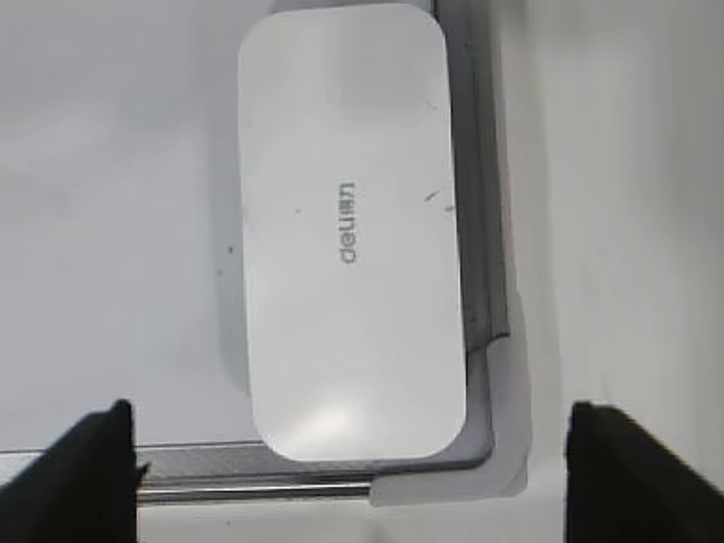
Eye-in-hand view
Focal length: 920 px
What's the distance from my viewpoint to the eraser at x=350, y=233 (inches)? Round it.
Answer:
10 inches
Report the depth value at the spot at pixel x=481, y=109. Answer in inches. Round it.
Answer:
12 inches
how far away is the spot at pixel x=620, y=49 from the camera in this shot
Answer in inches. Round it.
Answer:
12 inches
